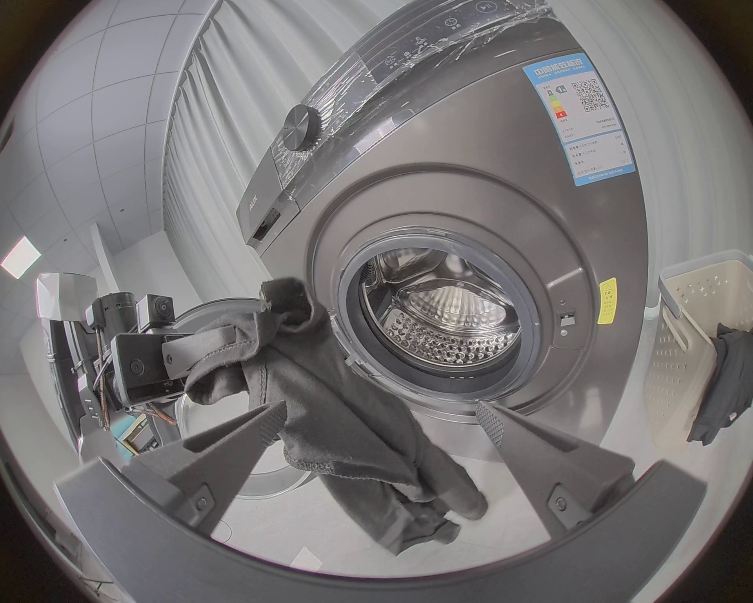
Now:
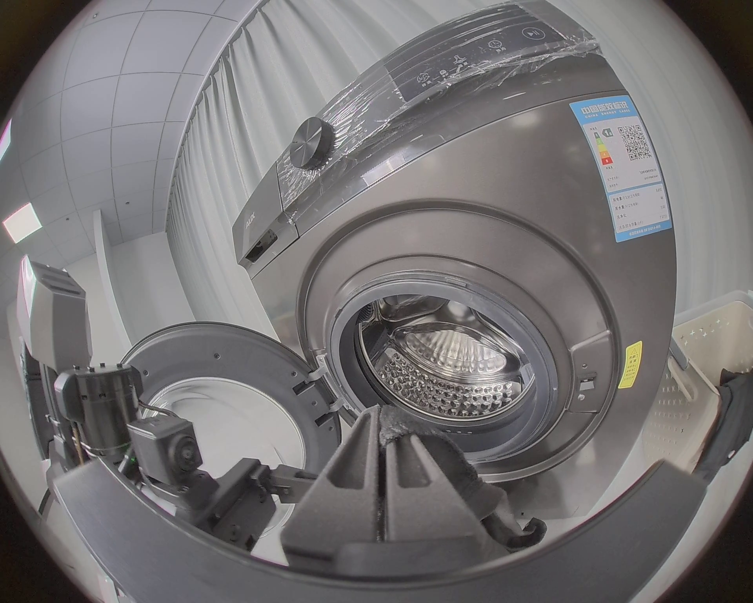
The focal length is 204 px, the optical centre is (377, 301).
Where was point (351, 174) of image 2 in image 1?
[339, 150]
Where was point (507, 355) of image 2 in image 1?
[506, 306]
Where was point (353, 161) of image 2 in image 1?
[339, 139]
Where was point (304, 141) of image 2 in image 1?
[294, 127]
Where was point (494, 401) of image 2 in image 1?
[496, 350]
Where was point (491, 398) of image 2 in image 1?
[493, 348]
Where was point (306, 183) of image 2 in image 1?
[300, 163]
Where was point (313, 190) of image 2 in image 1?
[307, 168]
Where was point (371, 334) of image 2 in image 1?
[376, 296]
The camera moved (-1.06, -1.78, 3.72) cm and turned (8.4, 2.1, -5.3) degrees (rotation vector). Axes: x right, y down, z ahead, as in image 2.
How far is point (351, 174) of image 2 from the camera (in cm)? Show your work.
In image 1: (339, 150)
Lens distortion: too large to triangulate
Estimated depth ~ 18.3 cm
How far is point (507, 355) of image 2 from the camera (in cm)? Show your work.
In image 1: (506, 306)
Lens distortion: too large to triangulate
Estimated depth ~ 47.3 cm
